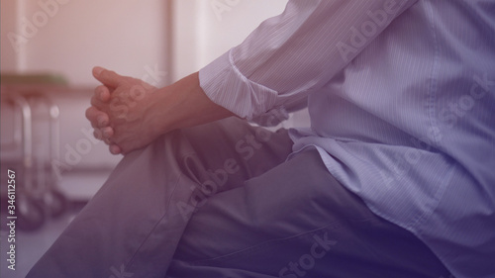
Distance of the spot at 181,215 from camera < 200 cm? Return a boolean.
true
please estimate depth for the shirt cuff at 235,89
105.2 cm
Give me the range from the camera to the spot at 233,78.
105.0 cm
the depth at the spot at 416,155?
98.4 cm
